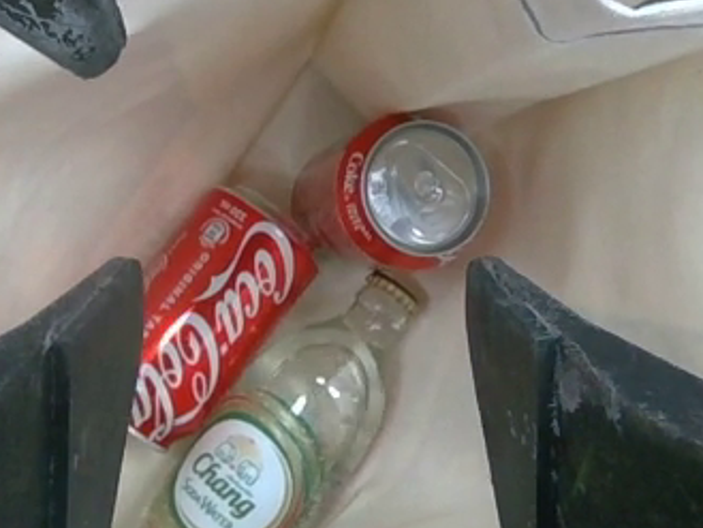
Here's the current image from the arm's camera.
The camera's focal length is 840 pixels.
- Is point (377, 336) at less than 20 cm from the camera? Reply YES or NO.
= NO.
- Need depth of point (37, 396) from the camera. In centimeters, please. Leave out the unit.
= 9.3
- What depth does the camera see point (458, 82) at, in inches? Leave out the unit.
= 10.8
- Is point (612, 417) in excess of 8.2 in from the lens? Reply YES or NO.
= NO.
